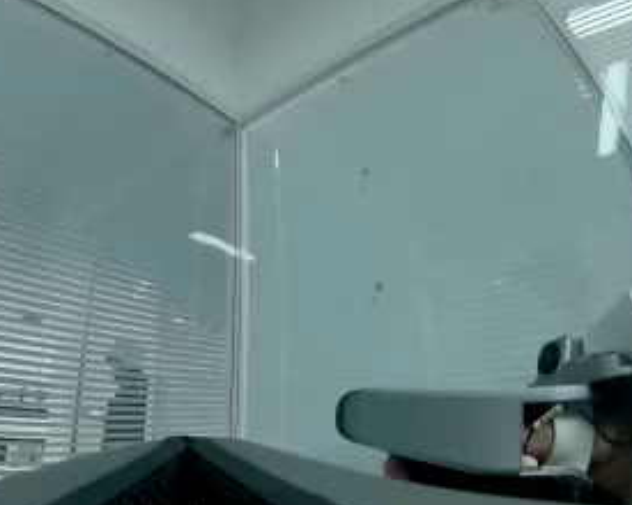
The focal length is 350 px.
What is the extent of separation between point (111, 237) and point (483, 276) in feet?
2.868

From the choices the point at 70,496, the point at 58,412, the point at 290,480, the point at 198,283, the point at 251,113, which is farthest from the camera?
the point at 251,113

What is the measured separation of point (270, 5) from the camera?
4.610ft

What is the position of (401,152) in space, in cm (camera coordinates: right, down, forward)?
(23.2, -26.2, 95.2)

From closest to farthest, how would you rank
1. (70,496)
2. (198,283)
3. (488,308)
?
(70,496) < (488,308) < (198,283)

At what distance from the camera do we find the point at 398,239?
89.6 cm

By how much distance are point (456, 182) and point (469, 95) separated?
24.6 cm

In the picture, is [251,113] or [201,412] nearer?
[201,412]

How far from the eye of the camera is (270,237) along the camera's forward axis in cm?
108.2

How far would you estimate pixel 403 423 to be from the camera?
12.9 centimetres

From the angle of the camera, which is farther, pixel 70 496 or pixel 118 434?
pixel 118 434

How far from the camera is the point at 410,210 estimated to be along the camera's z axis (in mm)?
902

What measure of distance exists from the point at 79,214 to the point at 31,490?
2.701 ft

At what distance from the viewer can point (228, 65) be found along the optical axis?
54.32 inches

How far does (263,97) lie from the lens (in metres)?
1.259

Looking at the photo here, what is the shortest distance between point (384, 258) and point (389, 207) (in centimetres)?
13.2

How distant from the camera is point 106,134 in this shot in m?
0.807

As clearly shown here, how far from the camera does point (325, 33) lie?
1210 mm

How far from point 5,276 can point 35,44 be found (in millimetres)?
678

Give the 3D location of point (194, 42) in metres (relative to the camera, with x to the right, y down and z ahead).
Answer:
(-0.440, -0.875, 1.246)

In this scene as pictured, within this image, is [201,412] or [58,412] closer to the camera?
[58,412]

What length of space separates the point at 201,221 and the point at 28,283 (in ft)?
1.821

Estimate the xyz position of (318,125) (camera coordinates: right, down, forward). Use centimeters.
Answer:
(2.0, -40.3, 110.4)
